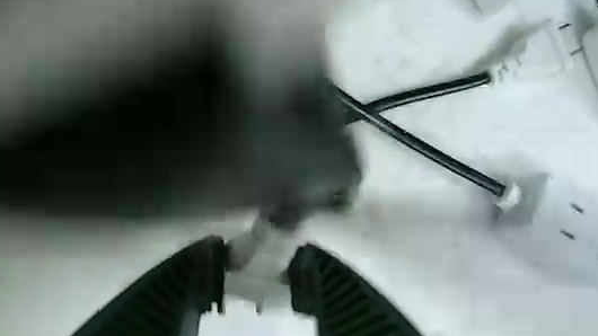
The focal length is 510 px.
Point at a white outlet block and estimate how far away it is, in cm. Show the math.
Location: (559, 227)
Opposite edges: (546, 272), (588, 196)
Span in the image = √((588 - 546)² + (272 - 196)²) = 87 px
Physical span ≈ 3.5 cm
Distance from the camera = focal length · physical span / span in the image = 510 · 3.5 / 87 = 20.5 cm
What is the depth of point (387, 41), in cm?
20.4
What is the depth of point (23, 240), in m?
0.155
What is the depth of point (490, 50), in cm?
22.0
